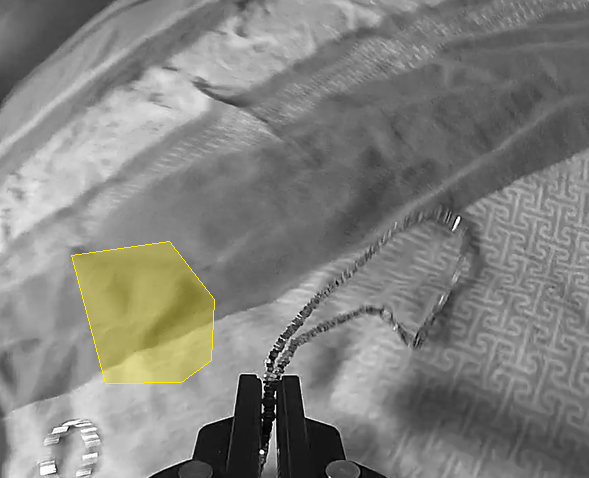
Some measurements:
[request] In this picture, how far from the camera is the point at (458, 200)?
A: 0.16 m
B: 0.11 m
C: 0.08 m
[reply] A: 0.16 m
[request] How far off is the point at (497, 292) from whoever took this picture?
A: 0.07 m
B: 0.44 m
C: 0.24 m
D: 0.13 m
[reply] D: 0.13 m
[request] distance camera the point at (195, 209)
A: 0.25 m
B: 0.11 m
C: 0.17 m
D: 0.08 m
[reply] A: 0.25 m
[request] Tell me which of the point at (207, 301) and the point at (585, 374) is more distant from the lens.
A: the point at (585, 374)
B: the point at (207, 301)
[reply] B: the point at (207, 301)
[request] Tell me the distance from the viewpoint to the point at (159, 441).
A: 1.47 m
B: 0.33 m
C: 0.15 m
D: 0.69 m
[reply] C: 0.15 m
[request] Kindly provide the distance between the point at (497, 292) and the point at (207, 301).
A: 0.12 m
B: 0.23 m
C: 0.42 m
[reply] A: 0.12 m
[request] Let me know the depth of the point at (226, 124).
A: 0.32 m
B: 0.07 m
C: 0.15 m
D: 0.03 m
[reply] A: 0.32 m
